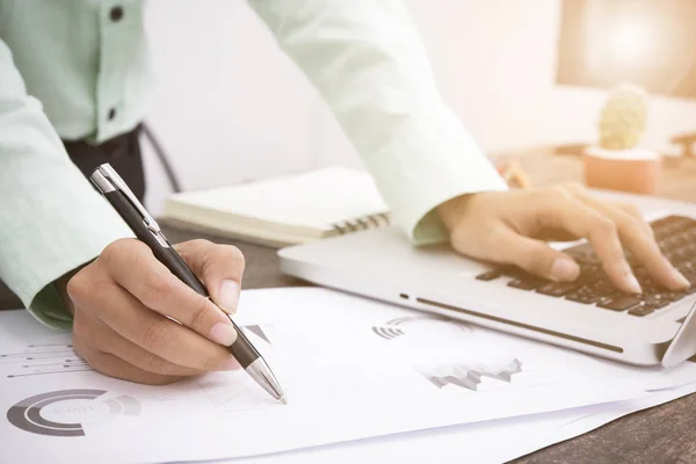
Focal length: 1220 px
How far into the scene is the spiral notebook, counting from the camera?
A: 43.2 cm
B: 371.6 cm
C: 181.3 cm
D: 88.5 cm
D
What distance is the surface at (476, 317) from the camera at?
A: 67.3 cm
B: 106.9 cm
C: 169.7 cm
A
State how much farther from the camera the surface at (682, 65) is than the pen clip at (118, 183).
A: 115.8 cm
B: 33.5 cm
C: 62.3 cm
C
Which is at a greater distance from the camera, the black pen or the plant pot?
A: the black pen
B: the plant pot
B
